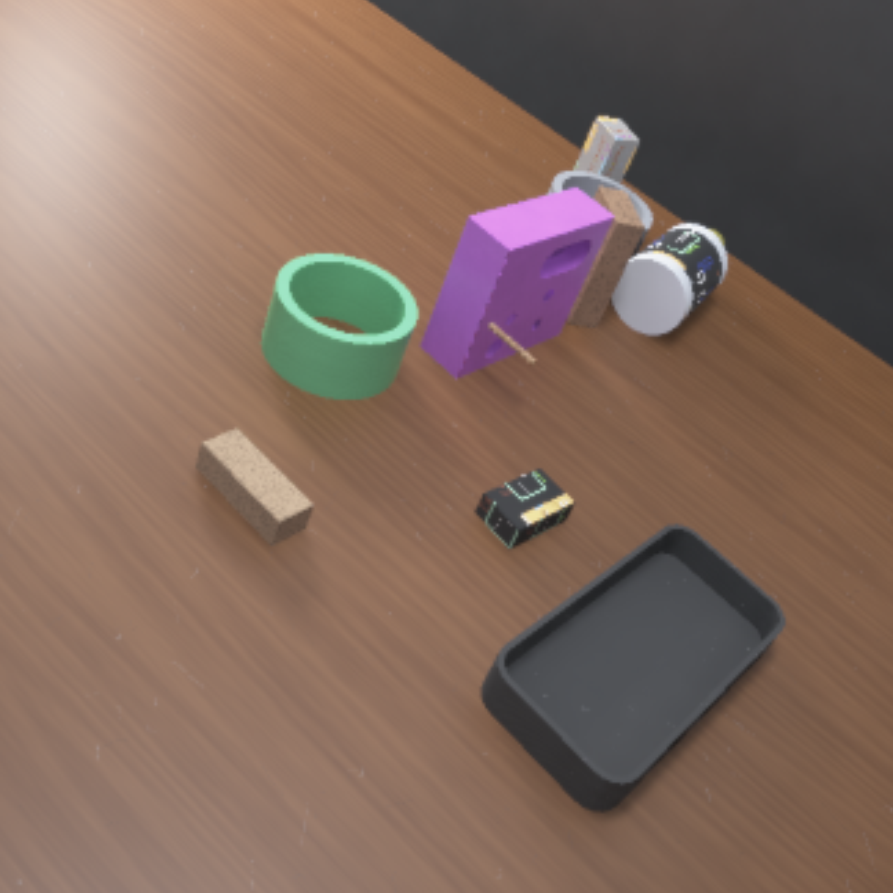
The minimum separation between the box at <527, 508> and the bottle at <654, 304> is 23.1 cm.
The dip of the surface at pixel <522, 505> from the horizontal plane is 1°.
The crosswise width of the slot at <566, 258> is 2.6 cm.
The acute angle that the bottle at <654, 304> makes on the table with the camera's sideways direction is 56°.
